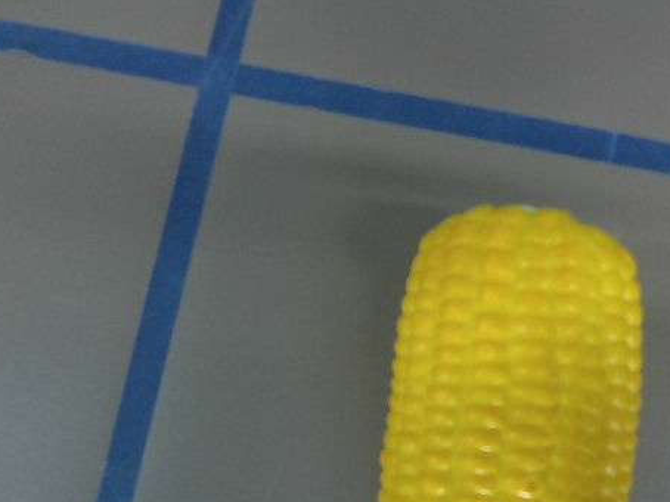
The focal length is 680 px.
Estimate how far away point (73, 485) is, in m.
0.188
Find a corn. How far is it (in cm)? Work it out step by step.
Position in the image: (511, 433)
Endpoints: (384, 448), (631, 472)
Apparent size = sqrt((631 - 384)^2 + (472 - 448)^2) = 248 px
True size: about 5.0 cm
Depth = focal length * true size / apparent size = 680 * 5.0 / 248 = 13.7 cm
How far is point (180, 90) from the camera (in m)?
0.201
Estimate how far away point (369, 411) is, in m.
0.191
